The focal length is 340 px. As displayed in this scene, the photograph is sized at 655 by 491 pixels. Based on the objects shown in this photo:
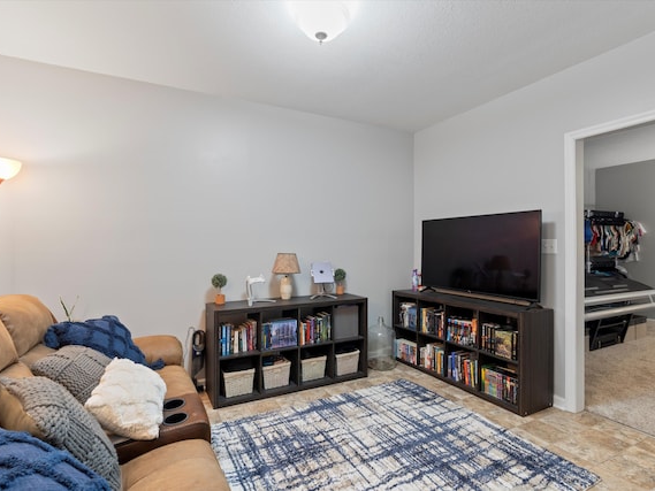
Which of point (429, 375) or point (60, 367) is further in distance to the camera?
point (429, 375)

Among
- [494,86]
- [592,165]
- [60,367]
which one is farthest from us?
[592,165]

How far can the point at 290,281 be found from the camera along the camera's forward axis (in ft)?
10.9

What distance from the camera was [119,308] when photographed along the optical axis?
2.67 metres

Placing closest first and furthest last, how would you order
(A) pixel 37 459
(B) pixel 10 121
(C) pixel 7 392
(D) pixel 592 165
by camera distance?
(A) pixel 37 459, (C) pixel 7 392, (B) pixel 10 121, (D) pixel 592 165

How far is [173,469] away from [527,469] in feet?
6.14

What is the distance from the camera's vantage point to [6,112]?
2.36 m

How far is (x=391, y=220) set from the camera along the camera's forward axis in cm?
402

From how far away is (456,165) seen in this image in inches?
144

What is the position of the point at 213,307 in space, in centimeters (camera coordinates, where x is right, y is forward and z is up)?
(-93, 277, -51)

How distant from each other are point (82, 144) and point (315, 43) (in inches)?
75.5

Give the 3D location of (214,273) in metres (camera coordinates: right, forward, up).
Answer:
(-1.01, 3.04, -0.25)

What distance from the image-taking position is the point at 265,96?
121 inches

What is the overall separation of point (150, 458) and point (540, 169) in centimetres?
327

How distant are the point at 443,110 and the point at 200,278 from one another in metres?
2.87

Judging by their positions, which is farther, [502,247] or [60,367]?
[502,247]

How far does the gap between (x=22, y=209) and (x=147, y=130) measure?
1.07 m

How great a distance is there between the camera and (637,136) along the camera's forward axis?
4224 mm

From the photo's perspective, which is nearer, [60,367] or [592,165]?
[60,367]

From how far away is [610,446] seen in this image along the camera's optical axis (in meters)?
2.20

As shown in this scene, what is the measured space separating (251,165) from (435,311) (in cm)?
227

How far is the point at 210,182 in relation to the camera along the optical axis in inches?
119

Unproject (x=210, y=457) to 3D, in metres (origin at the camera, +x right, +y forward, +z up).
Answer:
(-0.47, 1.35, -0.84)
